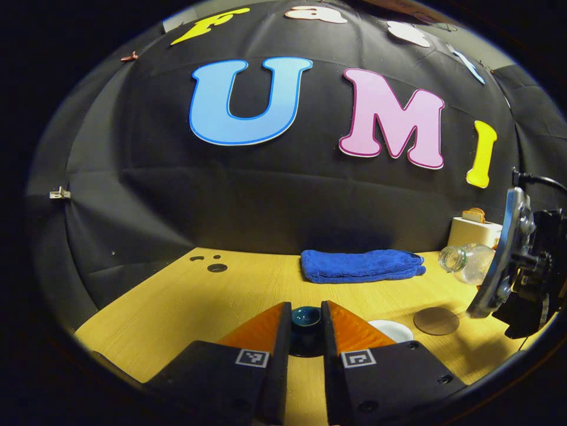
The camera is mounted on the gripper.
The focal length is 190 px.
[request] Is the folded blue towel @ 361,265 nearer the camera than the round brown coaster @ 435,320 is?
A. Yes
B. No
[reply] B.
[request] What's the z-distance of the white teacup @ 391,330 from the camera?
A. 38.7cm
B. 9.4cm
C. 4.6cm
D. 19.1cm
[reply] D.
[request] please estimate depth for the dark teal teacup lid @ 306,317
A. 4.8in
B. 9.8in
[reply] A.
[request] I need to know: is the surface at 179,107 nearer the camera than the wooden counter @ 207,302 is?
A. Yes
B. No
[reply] B.
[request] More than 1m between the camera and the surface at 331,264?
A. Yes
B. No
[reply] B.
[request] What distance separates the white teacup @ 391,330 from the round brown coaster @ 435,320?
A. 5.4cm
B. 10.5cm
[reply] B.
